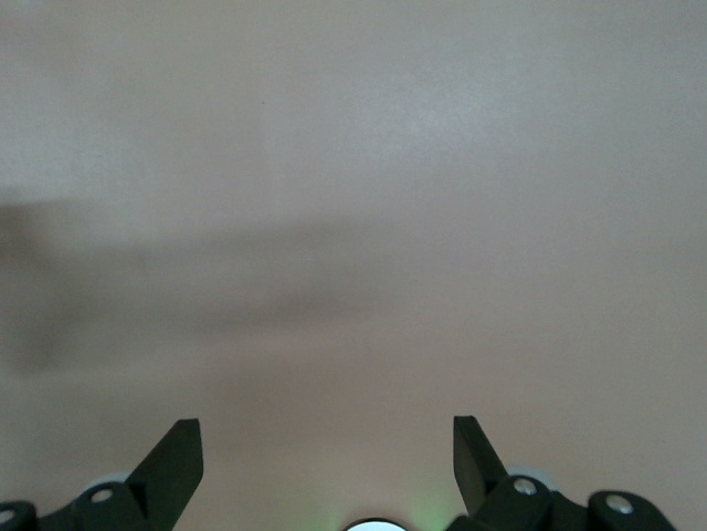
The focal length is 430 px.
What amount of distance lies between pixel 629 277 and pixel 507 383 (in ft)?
0.75

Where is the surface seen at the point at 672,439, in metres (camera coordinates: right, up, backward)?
(0.490, -0.268, -0.658)

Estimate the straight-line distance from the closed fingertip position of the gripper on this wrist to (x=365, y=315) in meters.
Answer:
0.46

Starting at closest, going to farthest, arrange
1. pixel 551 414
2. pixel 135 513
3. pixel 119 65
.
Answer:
1. pixel 135 513
2. pixel 119 65
3. pixel 551 414

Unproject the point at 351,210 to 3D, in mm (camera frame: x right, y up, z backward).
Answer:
(-6, 78, -589)

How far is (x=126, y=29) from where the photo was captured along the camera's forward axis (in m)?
0.54

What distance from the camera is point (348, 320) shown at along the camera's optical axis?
0.63m

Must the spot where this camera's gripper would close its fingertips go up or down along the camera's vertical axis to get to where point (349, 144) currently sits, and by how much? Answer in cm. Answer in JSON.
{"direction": "up", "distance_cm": 22.2}

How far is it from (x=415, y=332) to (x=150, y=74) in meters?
0.50

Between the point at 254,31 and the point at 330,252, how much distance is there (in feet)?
0.99

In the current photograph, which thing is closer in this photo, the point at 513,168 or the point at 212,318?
the point at 513,168

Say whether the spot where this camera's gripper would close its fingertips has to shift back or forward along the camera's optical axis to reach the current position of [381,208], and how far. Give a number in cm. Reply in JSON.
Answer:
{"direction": "forward", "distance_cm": 42.2}

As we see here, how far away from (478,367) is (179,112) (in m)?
0.55

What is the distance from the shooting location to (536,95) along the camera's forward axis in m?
0.55

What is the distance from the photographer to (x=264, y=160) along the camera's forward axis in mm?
576

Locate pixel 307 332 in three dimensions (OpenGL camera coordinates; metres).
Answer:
(-0.072, -0.096, -0.633)

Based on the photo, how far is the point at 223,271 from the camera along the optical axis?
2.017 feet

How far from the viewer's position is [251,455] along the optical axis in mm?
684

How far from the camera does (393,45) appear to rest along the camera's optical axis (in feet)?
1.76

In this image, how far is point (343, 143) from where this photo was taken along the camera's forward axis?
1.859 ft

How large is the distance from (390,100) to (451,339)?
344mm

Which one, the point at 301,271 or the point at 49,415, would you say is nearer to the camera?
the point at 301,271

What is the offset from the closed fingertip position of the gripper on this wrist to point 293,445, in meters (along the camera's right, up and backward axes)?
(-0.090, -0.223, -0.514)

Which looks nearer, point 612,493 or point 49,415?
point 612,493

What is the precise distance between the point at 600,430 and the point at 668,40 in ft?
1.81

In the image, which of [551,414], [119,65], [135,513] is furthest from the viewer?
[551,414]

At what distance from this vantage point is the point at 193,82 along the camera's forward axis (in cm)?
55.4
